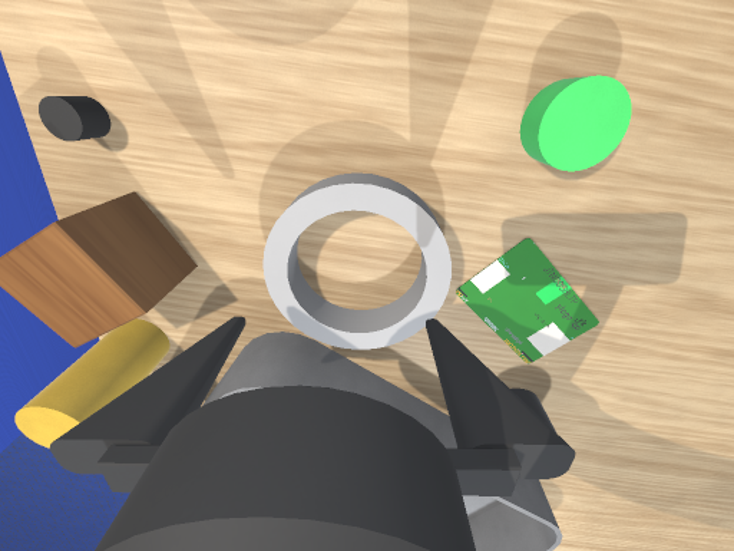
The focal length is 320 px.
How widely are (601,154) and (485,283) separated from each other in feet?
0.29

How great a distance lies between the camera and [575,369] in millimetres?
233

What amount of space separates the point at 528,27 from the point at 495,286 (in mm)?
130

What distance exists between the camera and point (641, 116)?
15.3 cm

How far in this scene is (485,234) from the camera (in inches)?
7.28

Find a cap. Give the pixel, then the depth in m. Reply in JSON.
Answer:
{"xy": [73, 118], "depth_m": 0.146}

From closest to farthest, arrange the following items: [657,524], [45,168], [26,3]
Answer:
[26,3]
[45,168]
[657,524]

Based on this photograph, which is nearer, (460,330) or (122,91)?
(122,91)

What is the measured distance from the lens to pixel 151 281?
0.17 m

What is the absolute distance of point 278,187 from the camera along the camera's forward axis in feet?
0.58

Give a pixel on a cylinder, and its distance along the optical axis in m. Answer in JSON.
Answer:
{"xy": [577, 122], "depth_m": 0.137}

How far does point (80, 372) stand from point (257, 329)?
9.7 cm

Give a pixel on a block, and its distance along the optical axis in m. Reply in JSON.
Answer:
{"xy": [96, 269], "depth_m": 0.144}

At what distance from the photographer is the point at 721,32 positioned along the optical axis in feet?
0.45

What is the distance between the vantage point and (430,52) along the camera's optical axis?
144mm

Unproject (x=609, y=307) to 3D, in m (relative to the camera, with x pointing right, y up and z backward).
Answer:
(0.156, -0.021, -0.206)

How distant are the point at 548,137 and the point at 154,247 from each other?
0.671ft

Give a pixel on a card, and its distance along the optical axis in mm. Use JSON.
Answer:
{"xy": [528, 302], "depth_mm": 205}

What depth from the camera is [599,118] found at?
0.445 ft

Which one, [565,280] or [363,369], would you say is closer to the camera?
[565,280]

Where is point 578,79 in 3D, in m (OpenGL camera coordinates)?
(0.086, 0.080, -0.130)
